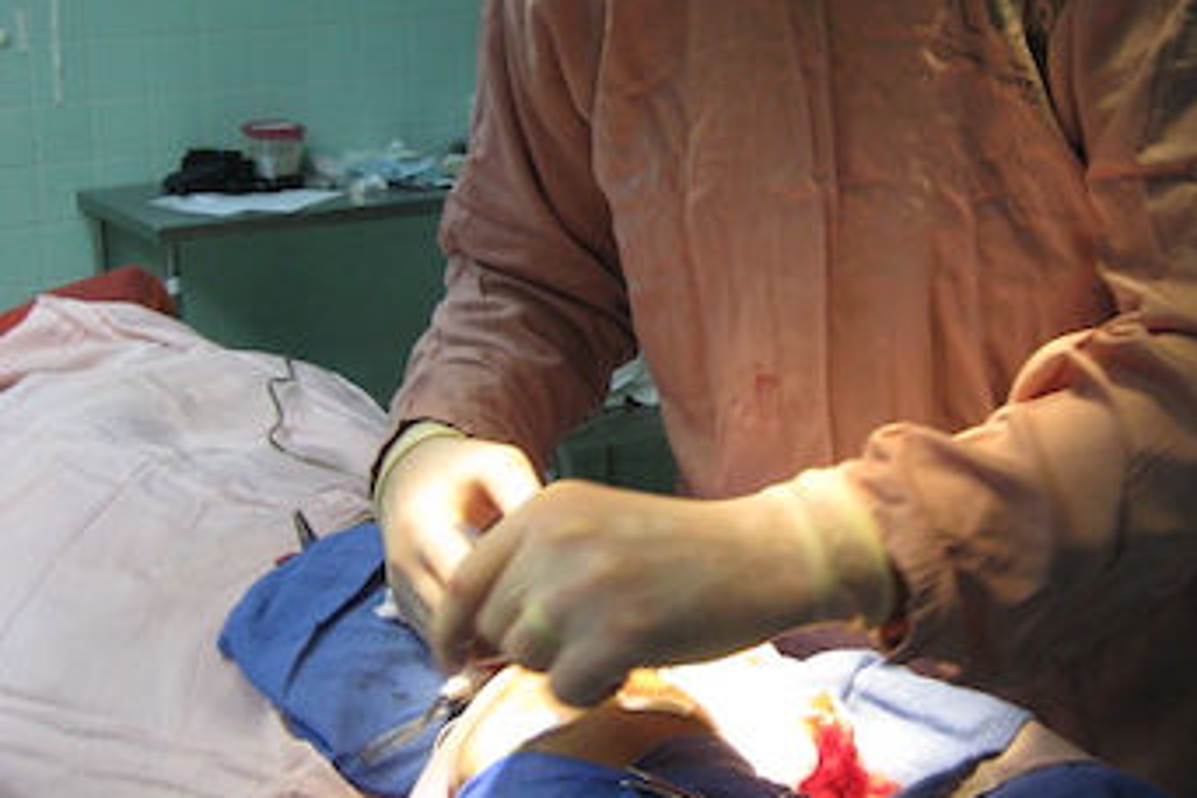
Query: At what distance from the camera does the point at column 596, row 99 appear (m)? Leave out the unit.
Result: 1.72
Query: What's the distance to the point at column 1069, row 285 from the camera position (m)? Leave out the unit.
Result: 1.61
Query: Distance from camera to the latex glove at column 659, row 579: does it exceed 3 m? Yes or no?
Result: no
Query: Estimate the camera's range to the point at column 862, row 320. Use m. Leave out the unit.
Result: 1.67
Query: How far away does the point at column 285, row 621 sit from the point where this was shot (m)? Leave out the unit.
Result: 2.17
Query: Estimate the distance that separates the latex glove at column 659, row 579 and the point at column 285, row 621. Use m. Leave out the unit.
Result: 0.85
